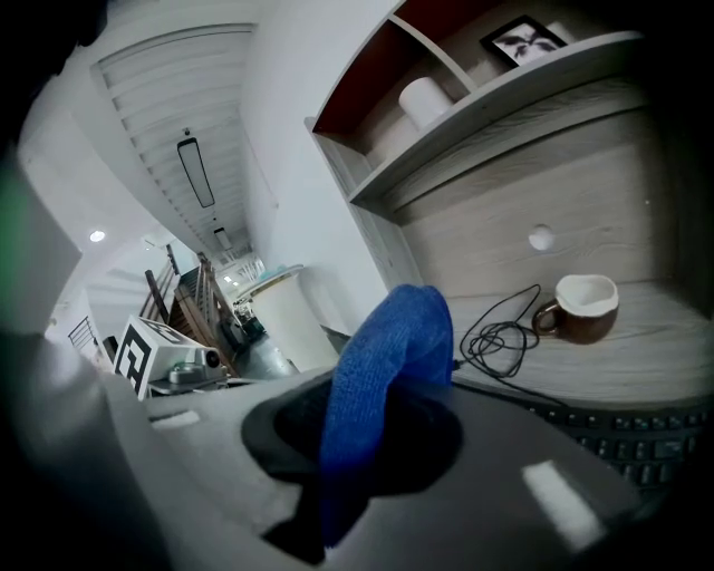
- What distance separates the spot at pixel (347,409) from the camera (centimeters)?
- That's 6.4 centimeters.
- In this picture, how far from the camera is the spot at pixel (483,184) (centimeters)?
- Roughly 25.4 centimeters.
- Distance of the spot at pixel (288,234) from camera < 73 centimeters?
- nope
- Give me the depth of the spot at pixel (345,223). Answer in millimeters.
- I'd say 726 millimeters.
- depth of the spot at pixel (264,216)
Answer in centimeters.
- Looks like 171.2 centimeters.
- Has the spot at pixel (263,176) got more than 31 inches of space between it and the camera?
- yep
